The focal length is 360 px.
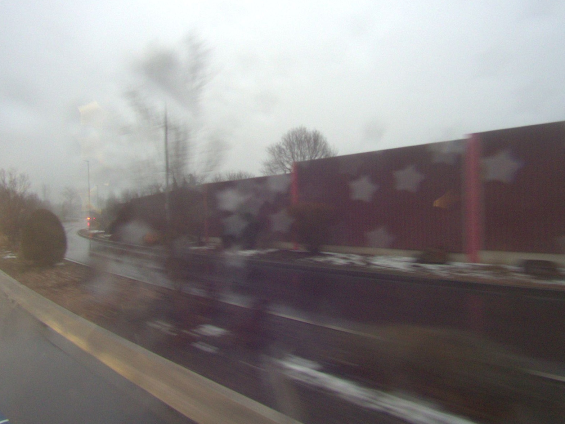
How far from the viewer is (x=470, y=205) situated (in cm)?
990

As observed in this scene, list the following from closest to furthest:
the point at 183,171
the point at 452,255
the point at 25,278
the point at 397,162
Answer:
the point at 183,171 → the point at 25,278 → the point at 452,255 → the point at 397,162

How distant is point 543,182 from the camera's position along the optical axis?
29.2 feet

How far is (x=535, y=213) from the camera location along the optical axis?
9032 mm

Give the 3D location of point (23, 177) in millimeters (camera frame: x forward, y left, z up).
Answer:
(15816, 11966, 1555)

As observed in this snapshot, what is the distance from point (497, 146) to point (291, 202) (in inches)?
268

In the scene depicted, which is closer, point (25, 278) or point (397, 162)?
point (25, 278)

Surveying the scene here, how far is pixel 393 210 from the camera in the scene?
441 inches

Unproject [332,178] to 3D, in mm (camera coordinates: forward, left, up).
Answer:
(12561, -1692, 1113)

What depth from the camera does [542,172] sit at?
29.2 feet

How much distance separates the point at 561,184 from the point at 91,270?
11.8 metres

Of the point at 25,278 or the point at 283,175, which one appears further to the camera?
the point at 283,175

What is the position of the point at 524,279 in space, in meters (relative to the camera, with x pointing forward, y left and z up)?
(7.41, -4.73, -1.28)

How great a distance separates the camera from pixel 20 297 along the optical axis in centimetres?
1527

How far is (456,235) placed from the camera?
10.1 m

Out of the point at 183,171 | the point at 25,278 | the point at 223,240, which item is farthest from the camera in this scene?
the point at 25,278

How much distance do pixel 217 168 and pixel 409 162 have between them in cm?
757

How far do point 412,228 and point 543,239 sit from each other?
300cm

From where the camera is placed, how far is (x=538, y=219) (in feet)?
29.5

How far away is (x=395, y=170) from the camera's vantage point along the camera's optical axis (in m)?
11.1

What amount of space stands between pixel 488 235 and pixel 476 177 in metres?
1.48

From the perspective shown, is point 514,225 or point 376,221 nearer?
point 514,225

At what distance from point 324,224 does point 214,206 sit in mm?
6859
